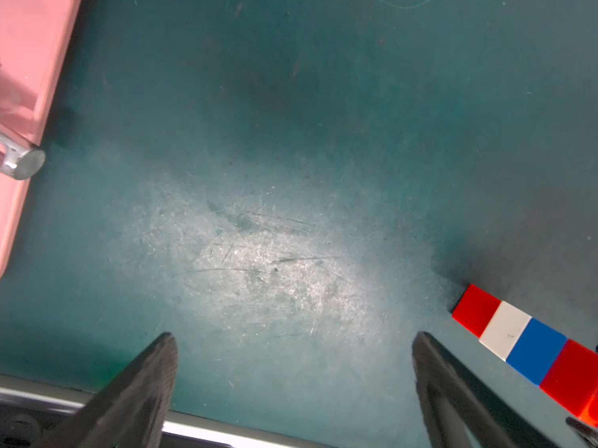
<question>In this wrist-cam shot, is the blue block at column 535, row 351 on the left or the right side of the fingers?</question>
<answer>Right, I think.</answer>
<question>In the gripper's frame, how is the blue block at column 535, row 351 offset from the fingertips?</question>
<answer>It's 14.7 cm right, 6.1 cm down and 4.5 cm forward.</answer>
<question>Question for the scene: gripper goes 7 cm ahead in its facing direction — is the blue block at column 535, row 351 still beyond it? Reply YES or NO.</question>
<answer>NO.</answer>
